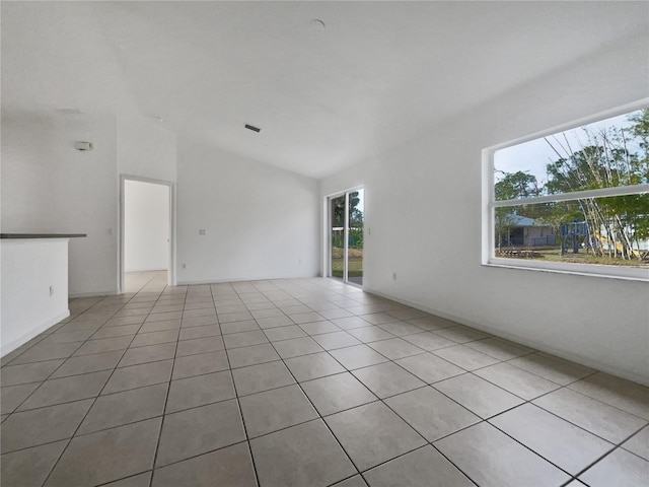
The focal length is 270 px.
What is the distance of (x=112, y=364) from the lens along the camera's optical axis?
220 centimetres

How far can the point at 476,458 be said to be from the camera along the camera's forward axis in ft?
4.25

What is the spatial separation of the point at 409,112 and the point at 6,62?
466cm

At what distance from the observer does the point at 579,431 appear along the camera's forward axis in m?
1.48

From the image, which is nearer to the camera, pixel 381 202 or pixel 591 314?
pixel 591 314

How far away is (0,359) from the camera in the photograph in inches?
89.6

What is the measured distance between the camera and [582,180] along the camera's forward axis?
2.31 m

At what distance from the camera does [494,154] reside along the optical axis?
2967mm

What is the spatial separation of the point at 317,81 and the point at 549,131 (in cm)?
227

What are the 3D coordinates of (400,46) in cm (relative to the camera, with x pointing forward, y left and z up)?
(228, -63, 164)

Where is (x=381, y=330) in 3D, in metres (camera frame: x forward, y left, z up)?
(3.04, -0.63, -0.96)

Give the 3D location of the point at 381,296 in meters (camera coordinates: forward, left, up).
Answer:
(4.68, -0.98, -0.91)

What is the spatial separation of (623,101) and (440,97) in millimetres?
1381

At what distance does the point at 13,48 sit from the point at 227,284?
4.33 m

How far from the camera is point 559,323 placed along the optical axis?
235cm

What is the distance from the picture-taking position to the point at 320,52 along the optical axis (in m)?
2.52

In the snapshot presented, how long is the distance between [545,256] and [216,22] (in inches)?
145

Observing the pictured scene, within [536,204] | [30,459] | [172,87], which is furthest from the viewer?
[172,87]

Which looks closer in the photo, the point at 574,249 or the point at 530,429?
the point at 530,429

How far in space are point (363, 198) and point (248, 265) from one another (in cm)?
305

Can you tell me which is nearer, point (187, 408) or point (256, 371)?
point (187, 408)

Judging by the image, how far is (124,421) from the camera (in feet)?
5.02

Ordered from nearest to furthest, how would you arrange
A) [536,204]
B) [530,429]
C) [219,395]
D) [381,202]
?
[530,429]
[219,395]
[536,204]
[381,202]
